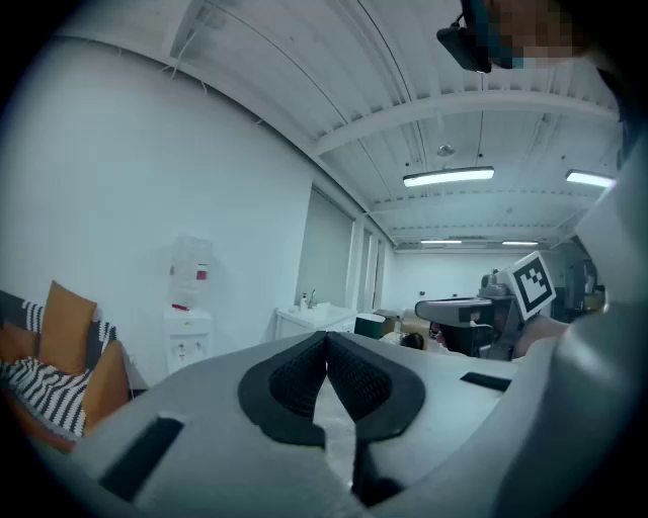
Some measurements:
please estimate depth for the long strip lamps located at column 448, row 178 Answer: Maybe 1.4 m.
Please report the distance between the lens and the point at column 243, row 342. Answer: 1.2 m or so.
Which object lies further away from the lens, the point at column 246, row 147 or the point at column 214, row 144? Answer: I think the point at column 246, row 147.
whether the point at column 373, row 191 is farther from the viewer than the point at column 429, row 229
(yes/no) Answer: no
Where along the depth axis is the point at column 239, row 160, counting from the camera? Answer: Approximately 1.2 m.
